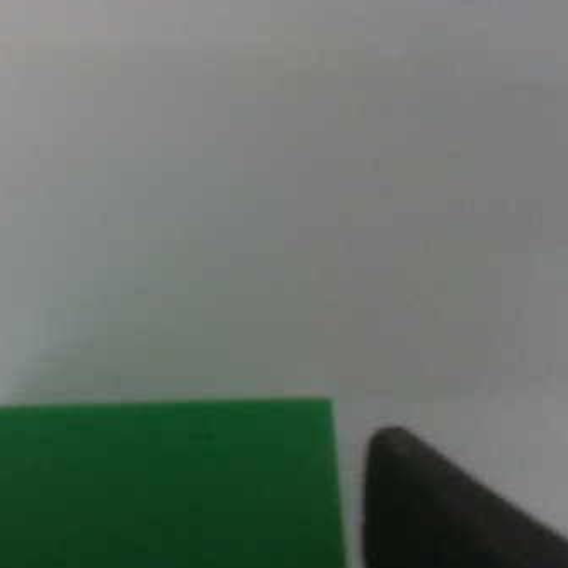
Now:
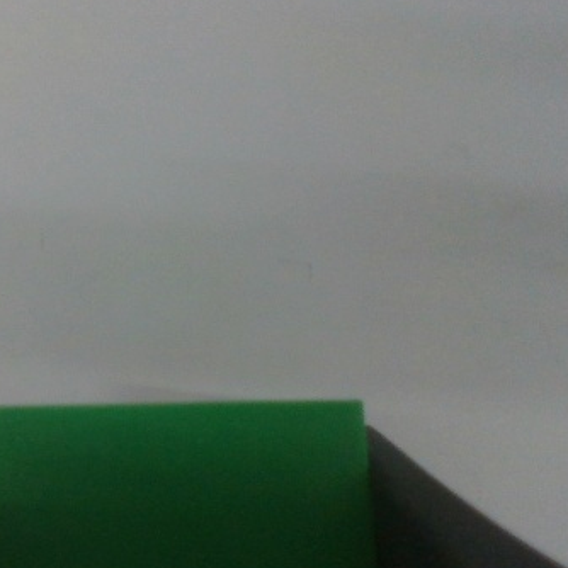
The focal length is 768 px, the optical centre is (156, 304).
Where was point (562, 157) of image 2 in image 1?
out of view
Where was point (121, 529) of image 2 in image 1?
moved
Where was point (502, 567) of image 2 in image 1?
on the gripper
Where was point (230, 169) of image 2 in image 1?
out of view
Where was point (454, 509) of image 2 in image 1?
on the gripper
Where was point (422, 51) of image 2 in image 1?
out of view
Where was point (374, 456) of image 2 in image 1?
on the gripper
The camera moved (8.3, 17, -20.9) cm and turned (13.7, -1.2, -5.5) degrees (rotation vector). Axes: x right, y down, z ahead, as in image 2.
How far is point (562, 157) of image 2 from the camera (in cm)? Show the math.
In image 1: out of view, so can't triangulate
Depth ≈ 36.0 cm
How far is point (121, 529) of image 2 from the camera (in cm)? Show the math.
In image 1: it moved, so can't triangulate
Depth ≈ 10.0 cm
